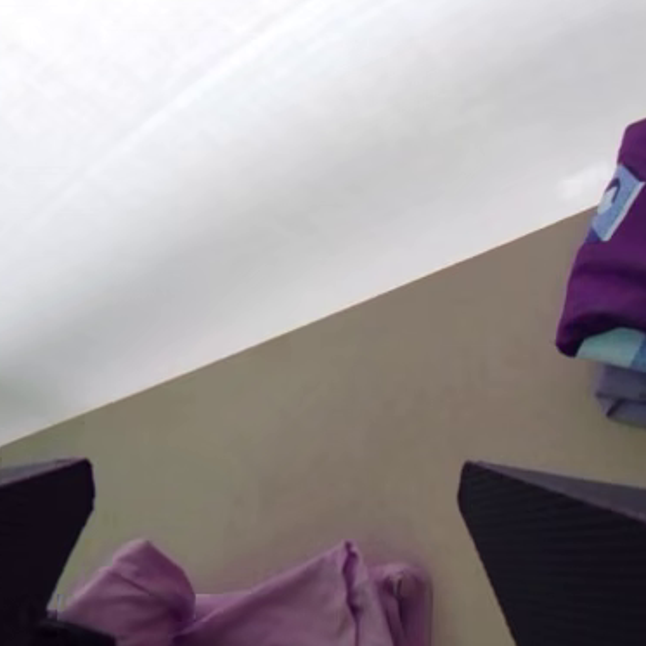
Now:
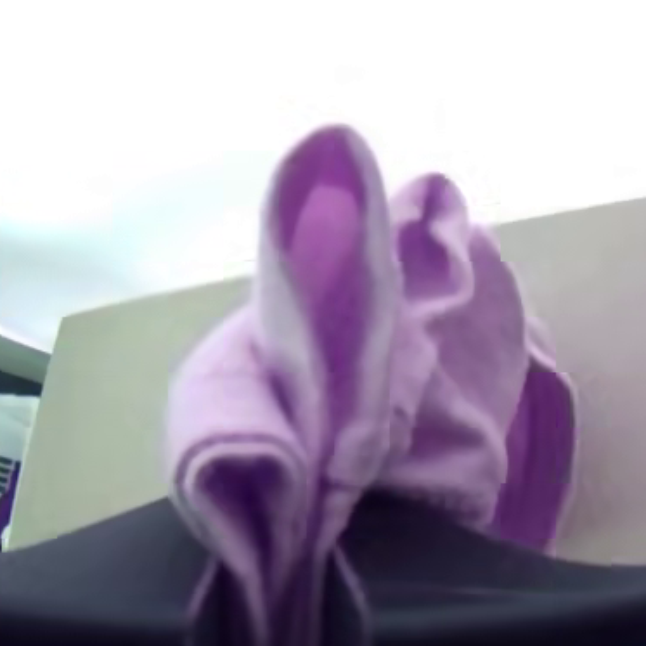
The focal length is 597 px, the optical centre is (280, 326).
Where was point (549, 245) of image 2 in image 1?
[397, 308]
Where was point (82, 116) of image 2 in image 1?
[24, 248]
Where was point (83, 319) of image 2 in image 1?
[19, 444]
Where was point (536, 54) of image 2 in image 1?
[367, 167]
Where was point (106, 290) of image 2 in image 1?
[33, 415]
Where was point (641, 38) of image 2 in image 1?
[443, 142]
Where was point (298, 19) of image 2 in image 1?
[195, 161]
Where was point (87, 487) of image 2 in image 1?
hidden
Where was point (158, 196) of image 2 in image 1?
[84, 317]
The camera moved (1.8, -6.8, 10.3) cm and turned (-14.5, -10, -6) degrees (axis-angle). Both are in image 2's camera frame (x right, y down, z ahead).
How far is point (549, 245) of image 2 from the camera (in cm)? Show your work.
Same point in image 1: (397, 308)
Lens distortion: too large to triangulate
Depth by eye ≈ 34.3 cm
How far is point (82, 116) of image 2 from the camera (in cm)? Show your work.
Same point in image 1: (24, 248)
Lens distortion: too large to triangulate
Depth by eye ≈ 42.4 cm
